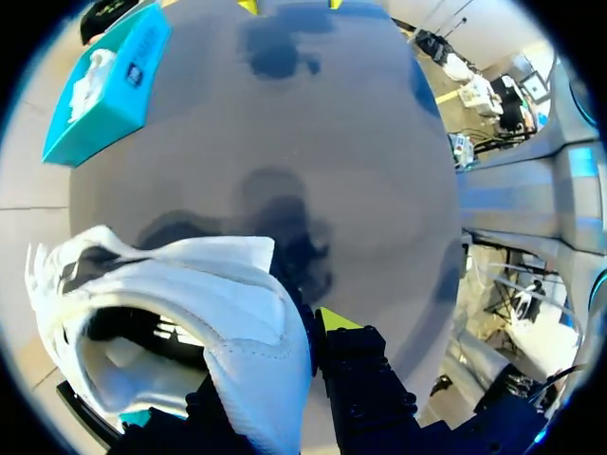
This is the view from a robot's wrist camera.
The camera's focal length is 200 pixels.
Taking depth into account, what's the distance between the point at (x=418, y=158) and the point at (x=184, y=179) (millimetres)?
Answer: Approximately 426 millimetres.
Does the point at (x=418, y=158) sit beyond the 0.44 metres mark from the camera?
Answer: nope
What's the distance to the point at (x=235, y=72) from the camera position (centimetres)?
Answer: 27.7 centimetres.
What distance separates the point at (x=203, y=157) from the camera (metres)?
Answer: Around 0.286 metres.
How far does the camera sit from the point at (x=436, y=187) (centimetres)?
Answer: Close to 32.9 centimetres.
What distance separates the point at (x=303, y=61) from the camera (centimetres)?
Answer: 28.7 centimetres or so.
